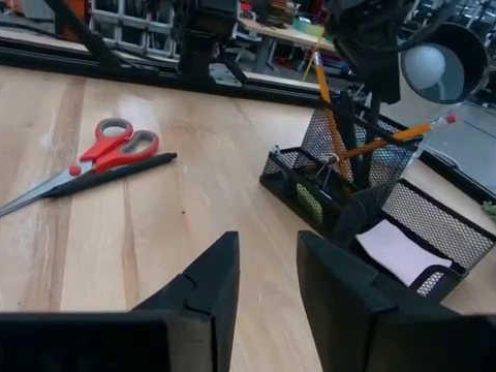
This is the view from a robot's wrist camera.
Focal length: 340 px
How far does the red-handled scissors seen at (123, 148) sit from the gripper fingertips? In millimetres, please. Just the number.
278
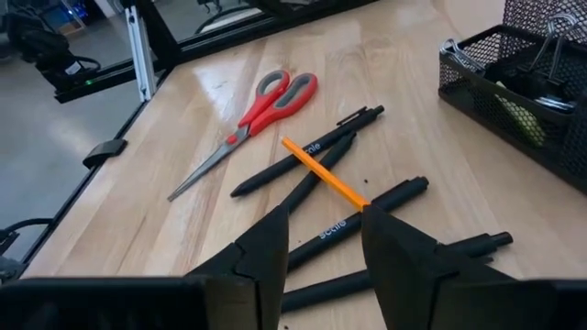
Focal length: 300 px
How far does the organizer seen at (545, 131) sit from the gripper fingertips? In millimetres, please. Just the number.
142
